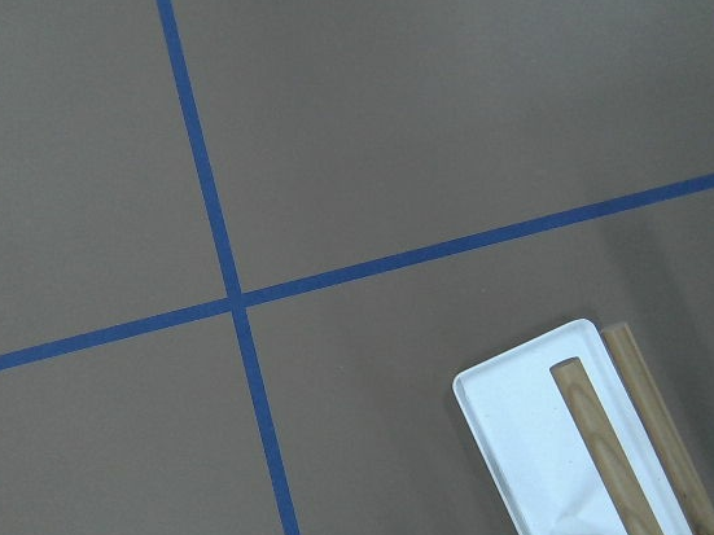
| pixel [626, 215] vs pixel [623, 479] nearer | pixel [623, 479] |
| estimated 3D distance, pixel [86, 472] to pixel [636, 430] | 37.1 cm |
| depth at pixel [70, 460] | 39.7 cm |
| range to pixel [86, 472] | 39.6 cm |
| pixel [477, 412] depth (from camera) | 40.6 cm |
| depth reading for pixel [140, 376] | 40.5 cm |
